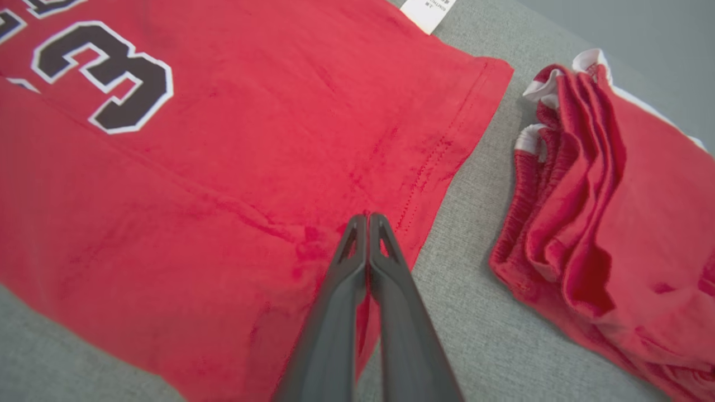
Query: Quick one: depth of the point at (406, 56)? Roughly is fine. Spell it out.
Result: One hundred seventy-one millimetres.
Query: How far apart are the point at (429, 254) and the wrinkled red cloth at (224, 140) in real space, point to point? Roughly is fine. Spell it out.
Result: One hundred sixteen millimetres.
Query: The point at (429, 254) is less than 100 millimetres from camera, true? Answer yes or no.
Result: No.
